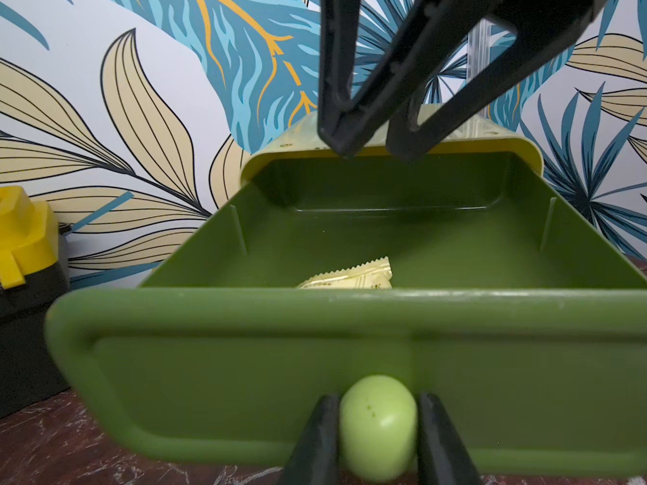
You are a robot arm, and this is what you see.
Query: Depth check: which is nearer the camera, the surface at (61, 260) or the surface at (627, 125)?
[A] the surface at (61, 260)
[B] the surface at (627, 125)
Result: A
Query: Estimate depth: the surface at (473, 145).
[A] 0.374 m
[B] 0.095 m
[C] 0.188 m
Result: C
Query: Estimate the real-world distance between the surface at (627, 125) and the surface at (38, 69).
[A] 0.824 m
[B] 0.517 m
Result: A
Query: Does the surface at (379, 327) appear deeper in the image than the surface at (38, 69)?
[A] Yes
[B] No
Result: B
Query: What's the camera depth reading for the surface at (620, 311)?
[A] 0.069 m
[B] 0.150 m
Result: A
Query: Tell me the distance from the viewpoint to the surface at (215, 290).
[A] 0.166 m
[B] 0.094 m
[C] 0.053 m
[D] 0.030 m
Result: B
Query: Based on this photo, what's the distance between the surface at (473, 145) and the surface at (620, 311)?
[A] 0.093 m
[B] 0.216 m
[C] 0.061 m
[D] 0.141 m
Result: D
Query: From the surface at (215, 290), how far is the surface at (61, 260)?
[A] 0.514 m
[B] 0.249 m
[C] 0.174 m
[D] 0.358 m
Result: D
